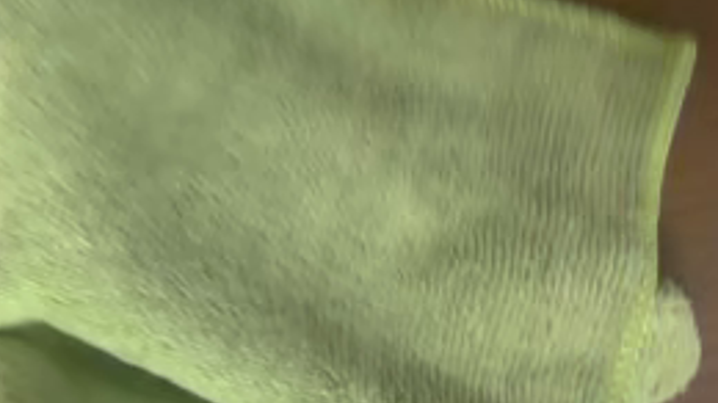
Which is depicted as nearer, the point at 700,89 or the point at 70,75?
the point at 70,75

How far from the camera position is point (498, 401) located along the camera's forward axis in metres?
0.19

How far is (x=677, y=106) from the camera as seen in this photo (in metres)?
0.20

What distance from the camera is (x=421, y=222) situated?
188 mm

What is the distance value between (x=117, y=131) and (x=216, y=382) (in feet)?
0.17

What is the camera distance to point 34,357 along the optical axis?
0.17 m

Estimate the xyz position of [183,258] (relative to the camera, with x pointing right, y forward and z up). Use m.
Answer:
(-0.034, 0.171, -0.011)

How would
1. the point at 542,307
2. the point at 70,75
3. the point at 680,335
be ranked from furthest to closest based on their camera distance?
the point at 680,335
the point at 542,307
the point at 70,75

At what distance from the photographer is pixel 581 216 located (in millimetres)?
195

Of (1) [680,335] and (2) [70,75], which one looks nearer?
(2) [70,75]

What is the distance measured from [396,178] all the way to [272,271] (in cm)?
3.3

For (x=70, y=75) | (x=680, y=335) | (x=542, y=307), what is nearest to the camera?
(x=70, y=75)

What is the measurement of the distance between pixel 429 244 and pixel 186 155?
0.05 m

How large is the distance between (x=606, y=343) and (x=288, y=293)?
67 millimetres

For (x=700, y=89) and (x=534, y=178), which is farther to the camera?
(x=700, y=89)

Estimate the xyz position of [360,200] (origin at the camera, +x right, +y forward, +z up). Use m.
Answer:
(0.000, 0.185, 0.000)

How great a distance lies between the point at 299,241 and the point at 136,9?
56 mm

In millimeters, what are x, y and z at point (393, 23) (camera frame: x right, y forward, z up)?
(6, 192, 37)

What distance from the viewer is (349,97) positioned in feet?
0.61

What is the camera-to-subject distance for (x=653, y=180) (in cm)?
20.0

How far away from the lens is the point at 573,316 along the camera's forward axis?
0.629 feet

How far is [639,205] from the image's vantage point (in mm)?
198

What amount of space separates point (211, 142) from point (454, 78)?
0.179ft
